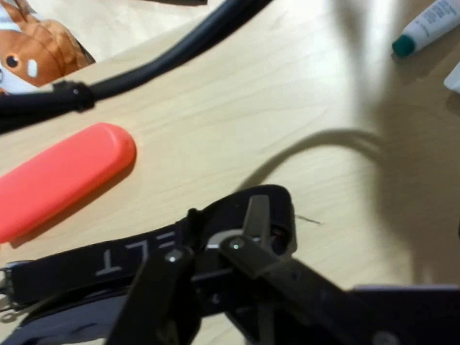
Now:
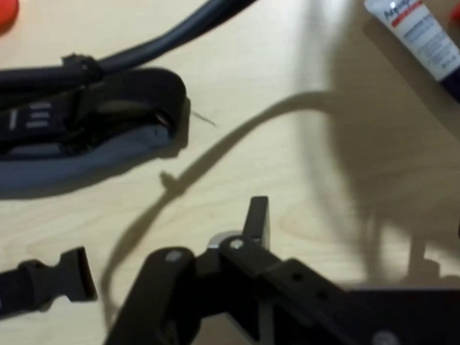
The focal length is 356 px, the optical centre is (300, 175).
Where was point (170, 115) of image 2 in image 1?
[284, 227]
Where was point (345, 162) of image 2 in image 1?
[457, 238]
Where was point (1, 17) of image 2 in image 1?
[125, 164]
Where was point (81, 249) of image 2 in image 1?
out of view
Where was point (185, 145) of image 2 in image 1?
[296, 248]
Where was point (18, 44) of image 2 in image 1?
[140, 184]
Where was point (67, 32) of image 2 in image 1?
[177, 164]
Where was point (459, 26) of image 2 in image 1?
out of view
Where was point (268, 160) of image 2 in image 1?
[377, 249]
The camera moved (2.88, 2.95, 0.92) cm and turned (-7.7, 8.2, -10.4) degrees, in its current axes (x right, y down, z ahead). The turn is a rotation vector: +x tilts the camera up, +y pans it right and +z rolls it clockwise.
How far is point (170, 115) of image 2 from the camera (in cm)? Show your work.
Same point in image 1: (284, 227)
Lens distortion: small
With the camera's turn undone = (284, 227) rotated by (7.7, -8.2, 10.4) degrees = (228, 171)
Parallax in x = 228 − 170 = 58 px
Pixels from centre = 228 − 300 = -72 px
Depth = (focal length × move right − pixels from centre × move ahead) ÷ parallax = (356 × 2.88 − (-72) × 0.92) ÷ 58 = (1025.28 − (-66.24)) ÷ 58 = 1091.52 ÷ 58 = 18.8 cm
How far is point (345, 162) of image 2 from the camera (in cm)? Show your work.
Same point in image 1: (457, 238)
Lens distortion: small
With the camera's turn undone = (457, 238) rotated by (7.7, -8.2, 10.4) degrees = (389, 209)
Parallax in y = 209 − 162 = 47 px
Pixels from centre = 209 − 175 = 34 px
Depth = (focal length × move down − pixels from centre × move ahead) ÷ parallax = (356 × 2.95 − 34 × 0.92) ÷ 47 = (1050.2 − 31.28) ÷ 47 = 1018.92 ÷ 47 = 21.7 cm
